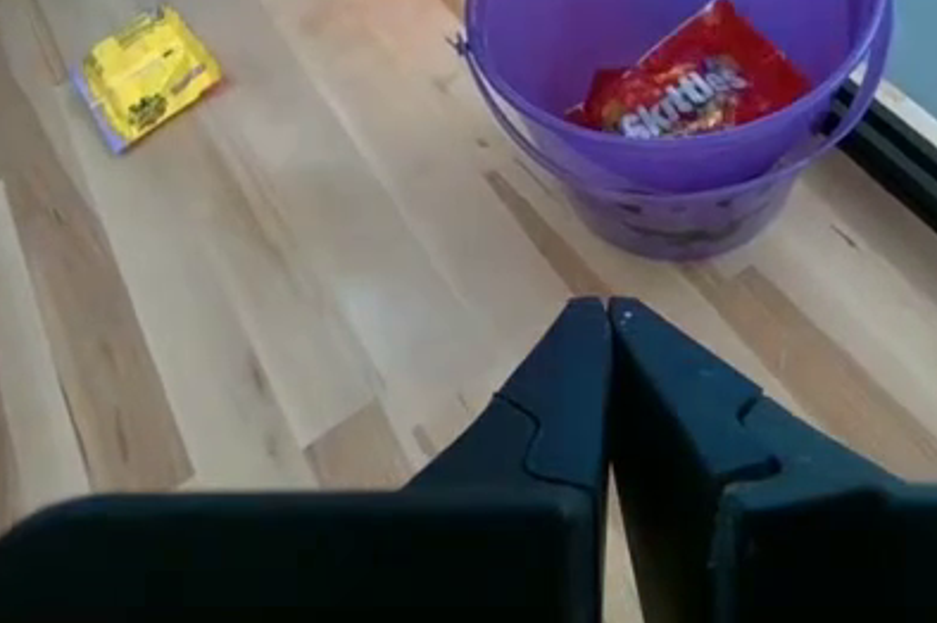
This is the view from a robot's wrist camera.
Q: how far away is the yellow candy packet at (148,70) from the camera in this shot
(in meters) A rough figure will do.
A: 0.45
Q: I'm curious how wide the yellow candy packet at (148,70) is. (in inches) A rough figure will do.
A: 3
